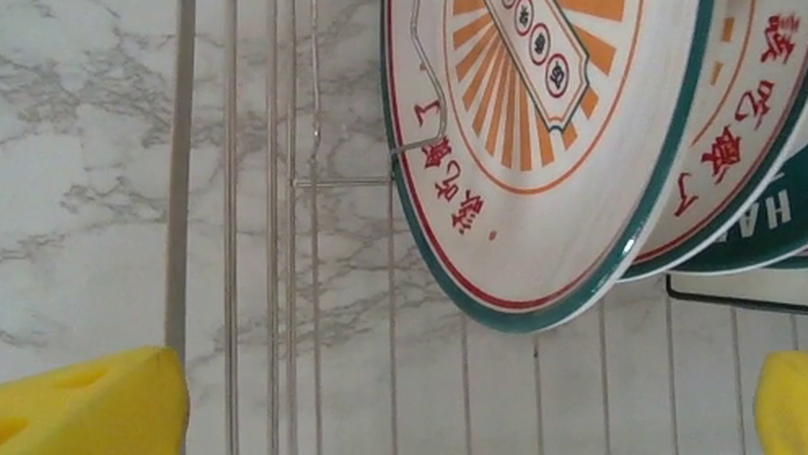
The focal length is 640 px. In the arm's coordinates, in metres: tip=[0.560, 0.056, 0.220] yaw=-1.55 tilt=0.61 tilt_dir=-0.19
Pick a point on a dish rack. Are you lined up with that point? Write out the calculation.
Dish rack: at (654, 372)
Where the gripper would land if lowered vertically: (408, 285)
Gap right in the image ≈ 0.116 m
Gap up in the image ≈ -0.041 m
Image right, in the arm's axes = (cos(yaw), sin(yaw)) = (cos(-1.55), sin(-1.55)) = (0.021, -1.000)
Image up, in the arm's axes = (-sin(yaw), cos(yaw)) = (1.000, 0.021)
Move = gap right × image right + gap up × image up = 0.116 × (0.021, -1.000) + (-0.041) × (1.000, 0.021) = (-0.039, -0.117) m
New position = tip + move = (0.560, 0.056) + (-0.039, -0.117) = (0.521, -0.061) m
Distance to move = √((-0.039)² + (-0.117)²) = 0.123 m
Lined up (within 0.02 m)? 0.123 ≥ 0.02, so no
